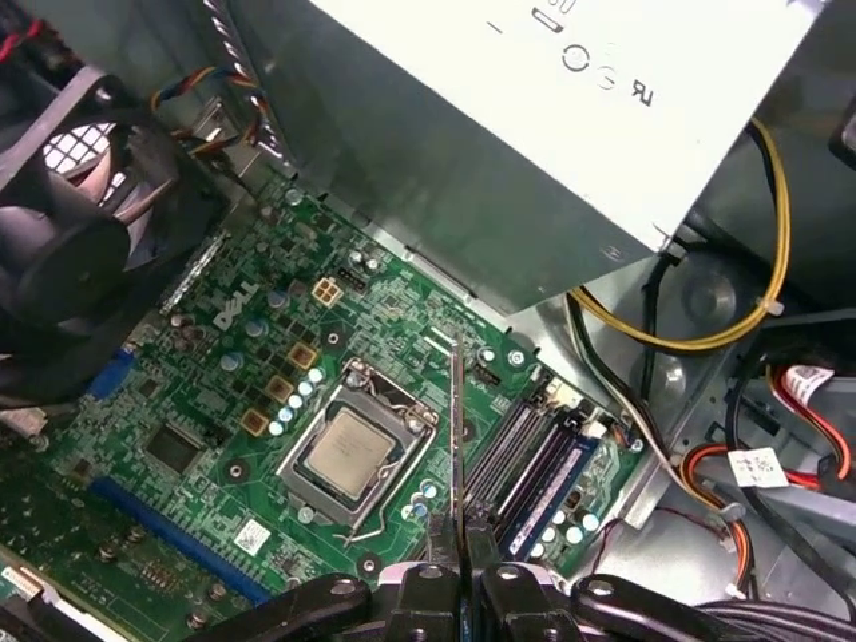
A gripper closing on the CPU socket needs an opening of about 4.7 cm.
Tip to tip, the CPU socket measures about 6.6 cm.
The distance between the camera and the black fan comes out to 14.8 cm.
